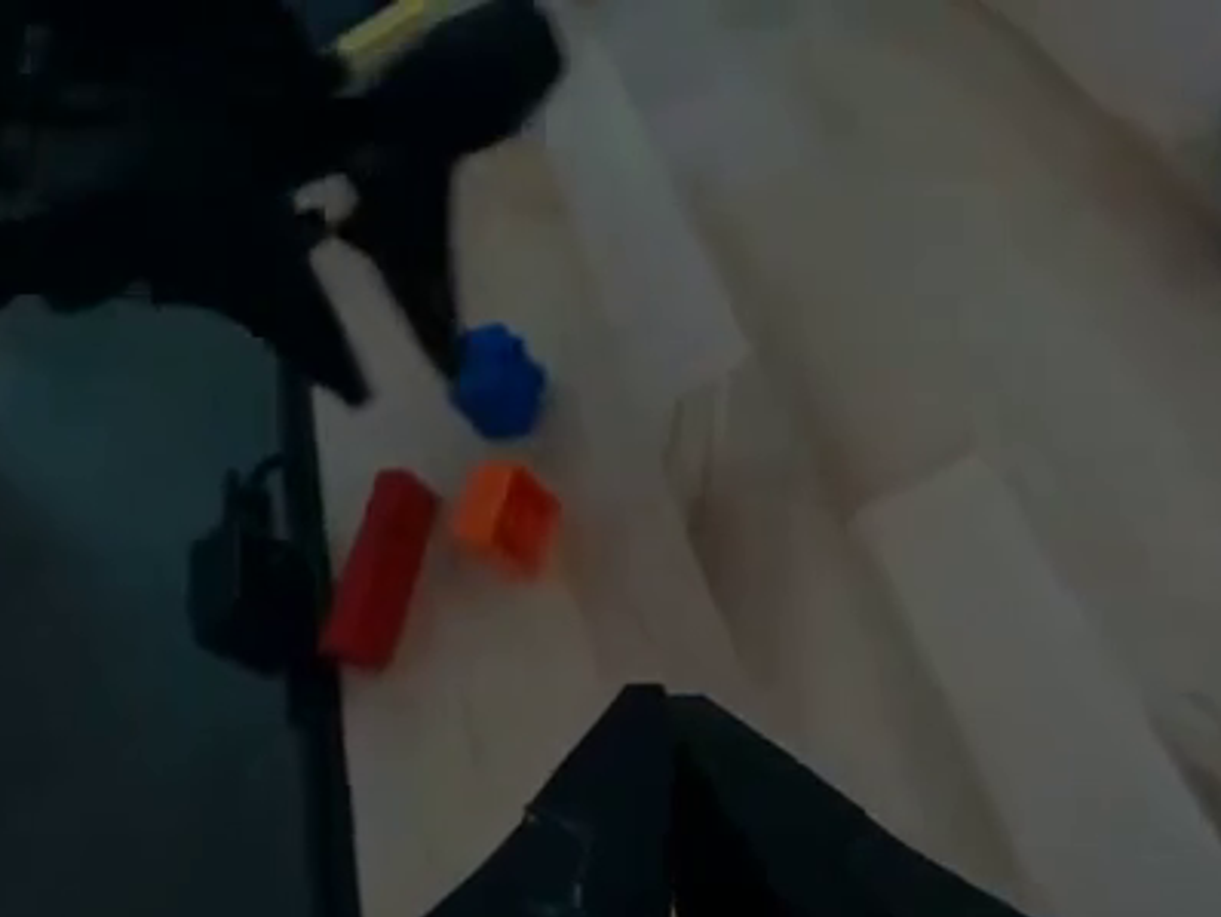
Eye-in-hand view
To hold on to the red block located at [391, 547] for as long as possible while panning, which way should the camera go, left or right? Left
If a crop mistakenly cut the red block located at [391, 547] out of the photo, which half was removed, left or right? Left
